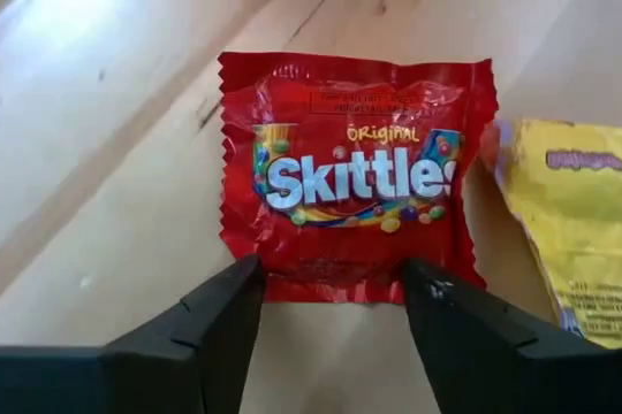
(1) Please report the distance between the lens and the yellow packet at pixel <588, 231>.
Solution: 104 mm
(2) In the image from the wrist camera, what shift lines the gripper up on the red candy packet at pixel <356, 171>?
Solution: right 5 mm, up 31 mm
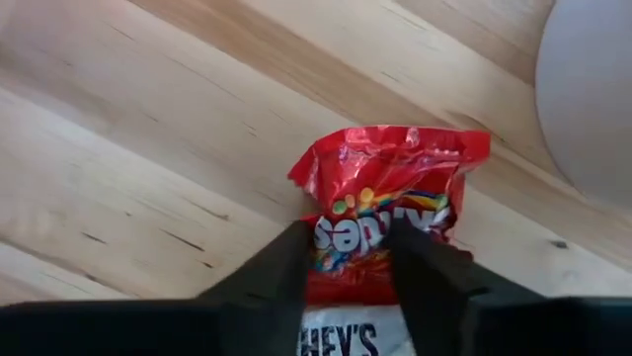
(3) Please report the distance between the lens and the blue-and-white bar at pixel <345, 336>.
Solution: 102 mm
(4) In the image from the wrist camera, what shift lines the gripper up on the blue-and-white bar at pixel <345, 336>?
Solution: left 3 mm, down 27 mm
